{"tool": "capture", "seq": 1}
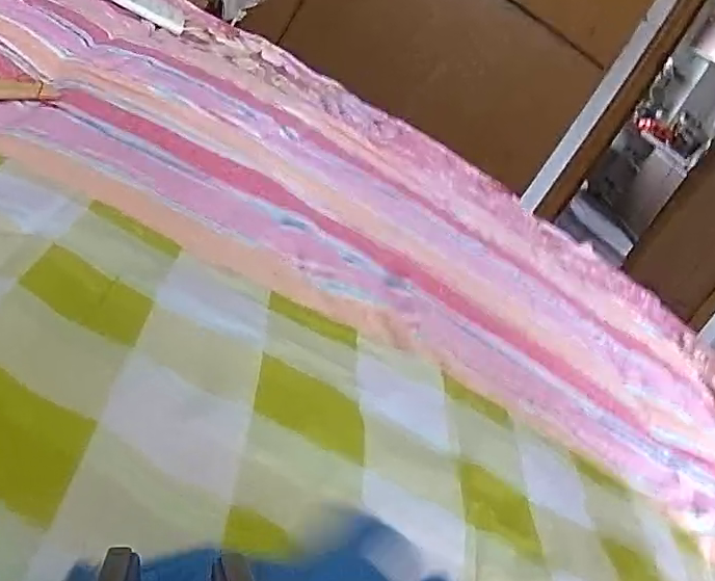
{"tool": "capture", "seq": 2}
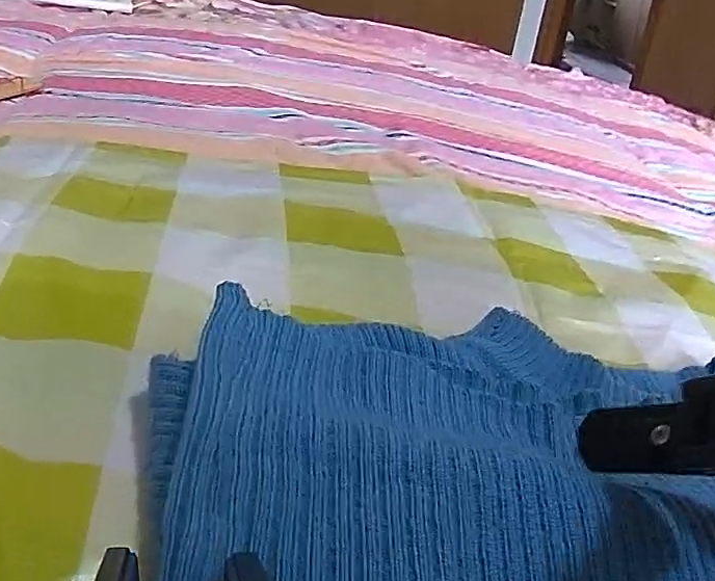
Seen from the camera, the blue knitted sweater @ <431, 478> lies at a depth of 20 centimeters.
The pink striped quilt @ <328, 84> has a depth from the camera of 71 centimeters.
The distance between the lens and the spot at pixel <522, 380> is 27 centimeters.
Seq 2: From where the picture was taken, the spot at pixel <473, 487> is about 20 centimeters away.
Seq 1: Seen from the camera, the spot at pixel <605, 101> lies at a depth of 250 centimeters.
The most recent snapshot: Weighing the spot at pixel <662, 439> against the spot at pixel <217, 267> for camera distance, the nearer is the spot at pixel <662, 439>.
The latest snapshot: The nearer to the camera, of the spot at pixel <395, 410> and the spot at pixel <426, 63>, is the spot at pixel <395, 410>.
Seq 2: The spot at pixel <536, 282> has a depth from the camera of 38 centimeters.
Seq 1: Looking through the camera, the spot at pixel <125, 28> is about 78 centimeters away.
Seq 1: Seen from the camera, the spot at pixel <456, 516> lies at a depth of 35 centimeters.
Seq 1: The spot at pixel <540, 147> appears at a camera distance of 222 centimeters.
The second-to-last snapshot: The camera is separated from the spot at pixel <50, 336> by 28 centimeters.
